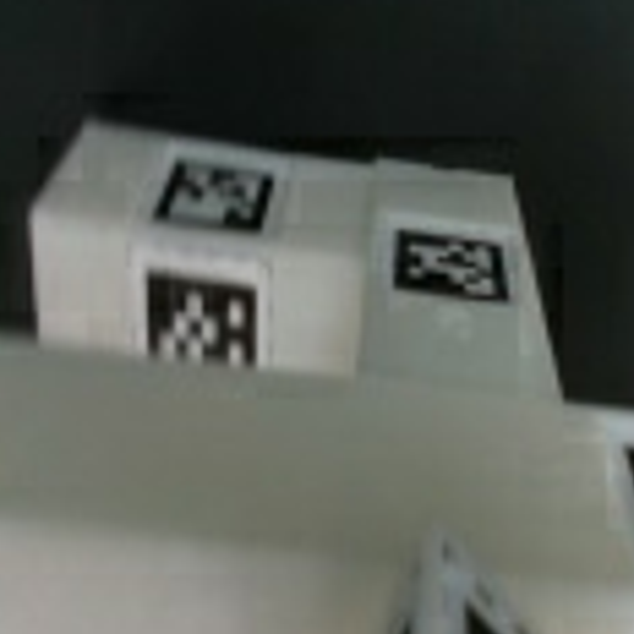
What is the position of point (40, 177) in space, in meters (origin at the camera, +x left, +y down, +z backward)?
(0.059, -0.017, -0.201)

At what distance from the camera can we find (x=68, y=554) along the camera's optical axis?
0.326 ft

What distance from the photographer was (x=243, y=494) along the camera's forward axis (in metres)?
0.104

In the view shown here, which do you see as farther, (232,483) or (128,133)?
(128,133)

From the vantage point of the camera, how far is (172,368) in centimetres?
12.2

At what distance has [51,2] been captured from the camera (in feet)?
0.633

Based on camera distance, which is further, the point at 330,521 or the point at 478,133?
the point at 478,133

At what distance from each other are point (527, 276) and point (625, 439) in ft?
0.136

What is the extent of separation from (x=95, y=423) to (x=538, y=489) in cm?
5.6

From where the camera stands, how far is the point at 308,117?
7.53 inches

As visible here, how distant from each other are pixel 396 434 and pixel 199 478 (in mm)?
25

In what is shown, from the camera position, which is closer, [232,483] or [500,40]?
[232,483]

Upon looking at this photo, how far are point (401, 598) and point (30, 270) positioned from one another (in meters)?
0.138

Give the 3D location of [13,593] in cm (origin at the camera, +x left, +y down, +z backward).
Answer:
(3.3, 1.7, -10.1)

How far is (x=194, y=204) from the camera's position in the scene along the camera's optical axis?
172 millimetres

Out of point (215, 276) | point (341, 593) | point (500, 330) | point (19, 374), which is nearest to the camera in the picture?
point (341, 593)

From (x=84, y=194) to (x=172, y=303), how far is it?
0.069 ft

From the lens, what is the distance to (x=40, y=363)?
121mm

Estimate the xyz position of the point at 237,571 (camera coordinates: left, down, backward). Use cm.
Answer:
(0.9, 1.6, -9.8)

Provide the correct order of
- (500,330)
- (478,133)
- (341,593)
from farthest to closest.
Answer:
(478,133) > (500,330) > (341,593)

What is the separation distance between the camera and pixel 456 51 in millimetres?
184

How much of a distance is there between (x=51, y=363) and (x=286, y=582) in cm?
4.1

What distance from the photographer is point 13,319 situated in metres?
0.209
